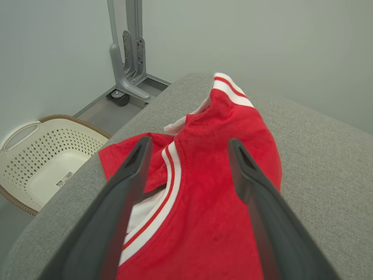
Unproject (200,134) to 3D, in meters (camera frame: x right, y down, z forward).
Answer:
(0.011, -0.005, 0.151)

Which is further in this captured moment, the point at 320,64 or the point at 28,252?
the point at 320,64

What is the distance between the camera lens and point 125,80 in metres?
0.72

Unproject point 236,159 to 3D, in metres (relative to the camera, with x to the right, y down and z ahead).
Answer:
(0.025, 0.010, 0.095)

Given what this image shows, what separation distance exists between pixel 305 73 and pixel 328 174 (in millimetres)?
403

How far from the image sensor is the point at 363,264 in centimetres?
18.3

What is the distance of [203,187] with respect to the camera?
0.17 metres

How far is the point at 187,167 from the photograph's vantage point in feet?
0.56

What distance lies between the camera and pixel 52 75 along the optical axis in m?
0.48

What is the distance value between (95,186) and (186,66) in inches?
20.66

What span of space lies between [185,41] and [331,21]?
37.5 centimetres

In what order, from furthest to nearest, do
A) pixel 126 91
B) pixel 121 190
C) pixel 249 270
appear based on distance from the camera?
1. pixel 126 91
2. pixel 249 270
3. pixel 121 190

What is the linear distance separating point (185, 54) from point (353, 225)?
57.1cm

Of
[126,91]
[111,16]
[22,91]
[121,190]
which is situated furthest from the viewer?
[126,91]

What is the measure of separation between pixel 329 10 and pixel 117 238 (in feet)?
1.96

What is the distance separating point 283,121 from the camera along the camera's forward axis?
0.30m

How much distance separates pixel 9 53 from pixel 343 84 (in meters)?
0.83

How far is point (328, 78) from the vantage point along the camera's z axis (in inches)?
20.70

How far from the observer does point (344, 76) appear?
507 millimetres

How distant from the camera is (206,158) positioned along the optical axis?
0.549 feet

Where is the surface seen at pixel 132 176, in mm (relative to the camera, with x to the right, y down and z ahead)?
(-23, 16, 82)

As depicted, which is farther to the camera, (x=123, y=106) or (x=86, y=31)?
(x=123, y=106)

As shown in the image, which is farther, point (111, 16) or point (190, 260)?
point (111, 16)
